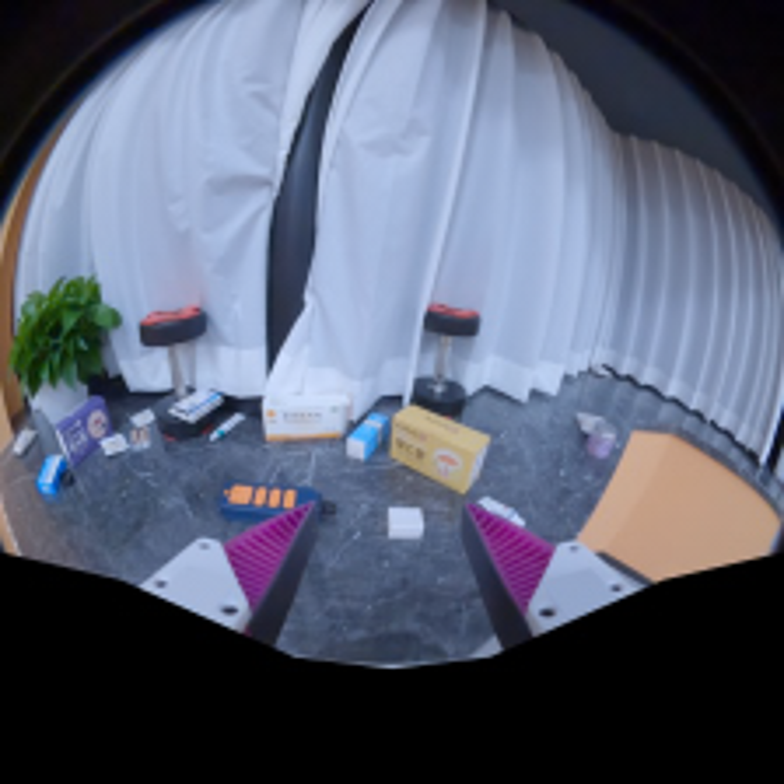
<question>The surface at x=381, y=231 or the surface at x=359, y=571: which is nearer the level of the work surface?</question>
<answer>surface at x=359, y=571</answer>
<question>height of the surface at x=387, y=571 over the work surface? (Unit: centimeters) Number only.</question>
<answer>0.0</answer>
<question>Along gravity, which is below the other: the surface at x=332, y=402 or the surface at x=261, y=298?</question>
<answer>surface at x=332, y=402</answer>
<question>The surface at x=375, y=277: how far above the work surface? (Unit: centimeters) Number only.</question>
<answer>34.3</answer>
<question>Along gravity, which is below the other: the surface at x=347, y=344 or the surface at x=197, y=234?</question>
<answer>surface at x=347, y=344</answer>
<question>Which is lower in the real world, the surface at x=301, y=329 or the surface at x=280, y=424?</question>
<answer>surface at x=280, y=424</answer>
